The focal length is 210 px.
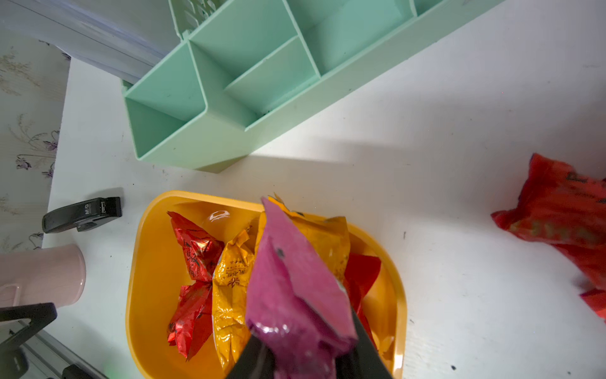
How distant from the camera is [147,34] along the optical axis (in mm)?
202

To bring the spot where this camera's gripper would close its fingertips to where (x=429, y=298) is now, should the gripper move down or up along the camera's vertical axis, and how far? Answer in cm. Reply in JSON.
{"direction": "down", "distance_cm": 3.4}

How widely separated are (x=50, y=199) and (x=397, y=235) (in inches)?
22.42

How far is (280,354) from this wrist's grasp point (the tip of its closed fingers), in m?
0.027

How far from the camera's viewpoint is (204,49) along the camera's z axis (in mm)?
180

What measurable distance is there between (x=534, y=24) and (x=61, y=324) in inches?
26.91

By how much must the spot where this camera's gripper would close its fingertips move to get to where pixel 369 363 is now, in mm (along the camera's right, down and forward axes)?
(18, -4, -35)

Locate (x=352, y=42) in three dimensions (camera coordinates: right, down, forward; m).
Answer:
(0.045, -0.124, 0.193)

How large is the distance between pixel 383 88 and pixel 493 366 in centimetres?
22.8

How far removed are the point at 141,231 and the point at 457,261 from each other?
0.290m

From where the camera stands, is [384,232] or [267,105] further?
[267,105]

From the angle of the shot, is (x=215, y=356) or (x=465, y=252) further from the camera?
(x=215, y=356)

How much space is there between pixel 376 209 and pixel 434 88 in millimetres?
111

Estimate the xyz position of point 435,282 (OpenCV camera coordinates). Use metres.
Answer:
(0.111, 0.073, 0.176)

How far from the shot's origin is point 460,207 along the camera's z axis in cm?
17.4

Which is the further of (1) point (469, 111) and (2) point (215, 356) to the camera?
(2) point (215, 356)

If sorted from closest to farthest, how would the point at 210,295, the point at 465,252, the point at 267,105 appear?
the point at 465,252 < the point at 210,295 < the point at 267,105

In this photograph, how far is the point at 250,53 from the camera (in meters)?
0.197

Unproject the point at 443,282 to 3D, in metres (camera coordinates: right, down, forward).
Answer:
(0.116, 0.072, 0.174)

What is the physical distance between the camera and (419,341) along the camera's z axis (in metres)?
0.178

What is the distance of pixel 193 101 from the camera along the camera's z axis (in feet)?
0.730

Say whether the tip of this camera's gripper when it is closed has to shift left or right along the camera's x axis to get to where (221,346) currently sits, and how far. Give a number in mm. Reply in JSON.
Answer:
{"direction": "left", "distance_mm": 67}

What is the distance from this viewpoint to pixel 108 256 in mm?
314

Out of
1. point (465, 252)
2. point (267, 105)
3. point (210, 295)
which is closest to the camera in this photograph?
point (465, 252)

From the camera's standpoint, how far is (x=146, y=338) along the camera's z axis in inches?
7.96

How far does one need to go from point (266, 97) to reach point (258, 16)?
0.060 meters

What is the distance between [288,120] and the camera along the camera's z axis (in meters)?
0.211
